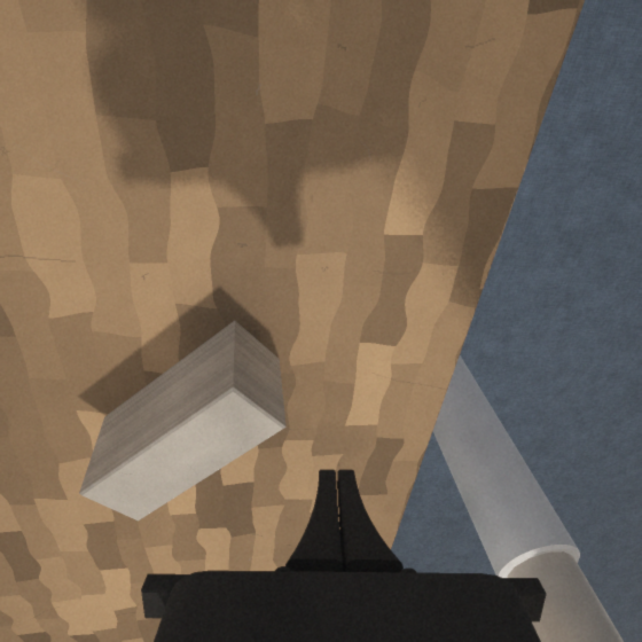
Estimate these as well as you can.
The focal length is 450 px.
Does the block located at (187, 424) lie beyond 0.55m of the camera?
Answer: no
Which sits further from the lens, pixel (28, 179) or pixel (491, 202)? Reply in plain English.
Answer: I think pixel (491, 202).
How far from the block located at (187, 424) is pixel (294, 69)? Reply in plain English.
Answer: About 0.173m.
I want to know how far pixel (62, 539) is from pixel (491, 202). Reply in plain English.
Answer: approx 0.405m
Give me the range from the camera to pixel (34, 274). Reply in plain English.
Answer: It's about 0.232m away.
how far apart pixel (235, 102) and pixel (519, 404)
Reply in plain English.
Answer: approx 1.575m
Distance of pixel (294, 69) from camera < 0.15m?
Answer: no
